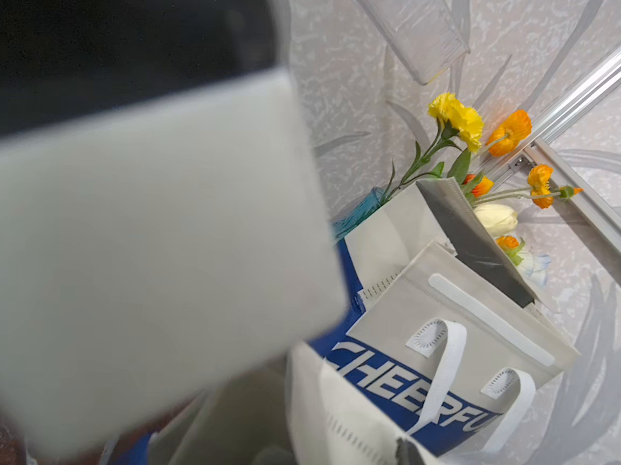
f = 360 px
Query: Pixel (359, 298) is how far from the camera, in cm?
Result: About 29.1 cm.
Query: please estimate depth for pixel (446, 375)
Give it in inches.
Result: Around 9.3 in.
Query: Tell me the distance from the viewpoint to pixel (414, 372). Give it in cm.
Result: It's roughly 26.4 cm from the lens.
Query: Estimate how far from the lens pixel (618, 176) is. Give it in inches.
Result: The camera is 18.8 in from pixel (618, 176).
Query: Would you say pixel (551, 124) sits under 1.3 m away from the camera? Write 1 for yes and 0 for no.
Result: 1
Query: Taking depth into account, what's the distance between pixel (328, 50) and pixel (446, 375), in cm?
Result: Best guess: 36.8 cm.
